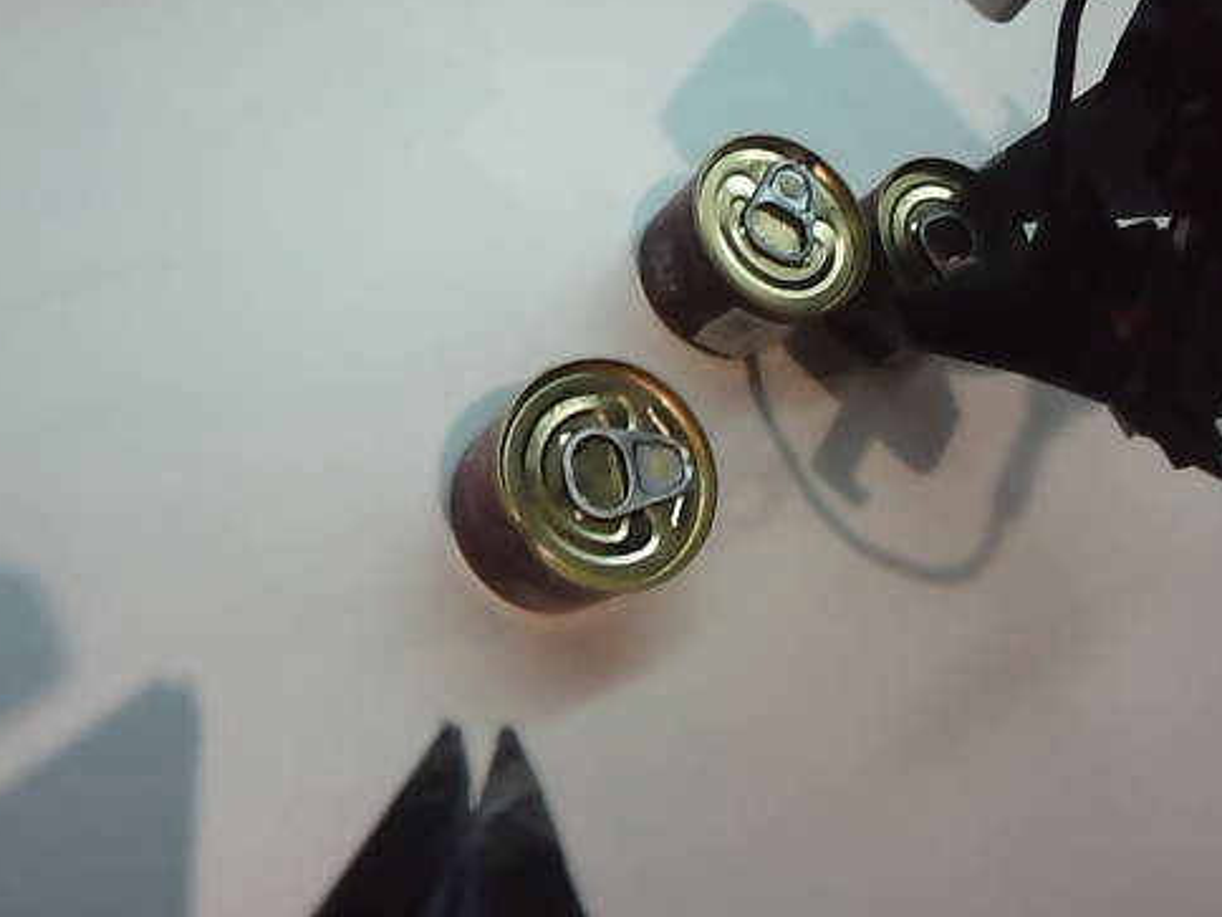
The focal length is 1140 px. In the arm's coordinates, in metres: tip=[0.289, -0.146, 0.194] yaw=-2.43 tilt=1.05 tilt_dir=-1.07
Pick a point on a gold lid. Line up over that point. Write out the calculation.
Gold lid: at (776, 215)
Where the gripper would land: (248, 872)
Gap right in the picture ≈ 0.107 m
Gap up in the picture ≈ 0.160 m
Picture right, in the arm's axes = (cos(yaw), sin(yaw)) = (cos(-2.43), sin(-2.43)) = (-0.757, -0.653)
Picture up, in the arm's axes = (-sin(yaw), cos(yaw)) = (0.653, -0.757)
Move = gap right · picture right + gap up · picture up = 0.107 · (-0.757, -0.653) + 0.160 · (0.653, -0.757) = (0.023, -0.191) m
New position = tip + move = (0.289, -0.146) + (0.023, -0.191) = (0.312, -0.337) m
Length of the move = √(0.023² + (-0.191)²) = 0.192 m
Lined up before moving (within 0.02 m)? 0.192 ≥ 0.02, so no
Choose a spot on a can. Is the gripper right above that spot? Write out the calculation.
Can: at (584, 493)
Where the gripper would land: (248, 872)
Gap right in the picture ≈ 0.055 m
Gap up in the picture ≈ 0.075 m
Picture right, in the arm's axes = (cos(yaw), sin(yaw)) = (cos(-2.43), sin(-2.43)) = (-0.757, -0.653)
Picture up, in the arm's axes = (-sin(yaw), cos(yaw)) = (0.653, -0.757)
Move = gap right · picture right + gap up · picture up = 0.055 · (-0.757, -0.653) + 0.075 · (0.653, -0.757) = (0.007, -0.093) m
New position = tip + move = (0.289, -0.146) + (0.007, -0.093) = (0.296, -0.239) m
Length of the move = √(0.007² + (-0.093)²) = 0.093 m
Lined up (within 0.02 m)? 0.093 ≥ 0.02, so no
